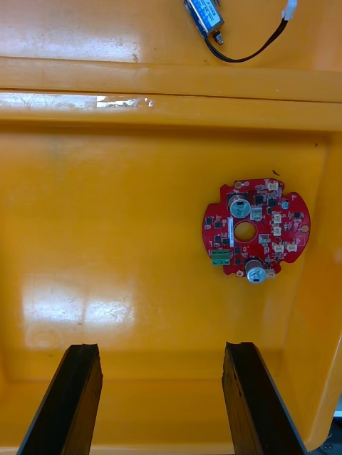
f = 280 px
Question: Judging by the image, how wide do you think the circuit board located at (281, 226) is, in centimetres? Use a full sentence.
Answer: The true width of the circuit board located at (281, 226) is 9.1 cm.

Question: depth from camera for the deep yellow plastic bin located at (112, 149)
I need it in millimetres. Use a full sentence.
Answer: The camera is separated from the deep yellow plastic bin located at (112, 149) by 225 mm.

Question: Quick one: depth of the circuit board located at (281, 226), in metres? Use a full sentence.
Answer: Relative to the camera, the circuit board located at (281, 226) sits at a depth of 0.236 m.

